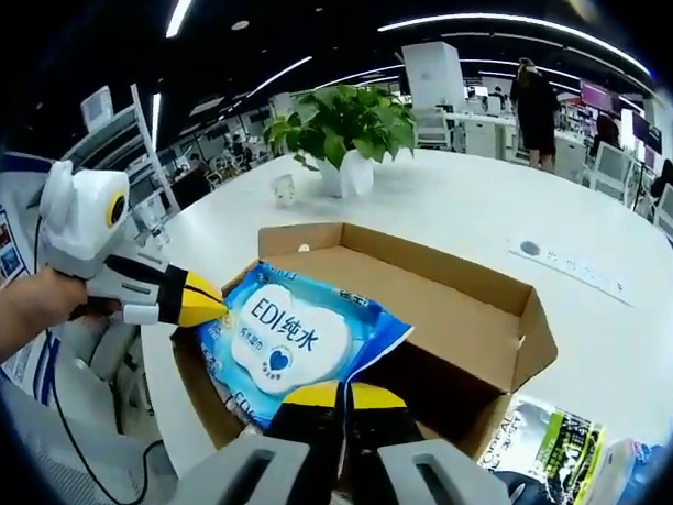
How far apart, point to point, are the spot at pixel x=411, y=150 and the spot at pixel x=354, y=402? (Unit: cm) 54.2 cm
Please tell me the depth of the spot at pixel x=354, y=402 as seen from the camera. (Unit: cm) 7.8 cm
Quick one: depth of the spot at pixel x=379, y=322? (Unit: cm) 12.9 cm
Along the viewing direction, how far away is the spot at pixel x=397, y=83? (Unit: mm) 4485 mm
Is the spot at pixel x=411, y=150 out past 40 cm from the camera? yes
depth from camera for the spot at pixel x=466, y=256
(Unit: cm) 32.5 cm
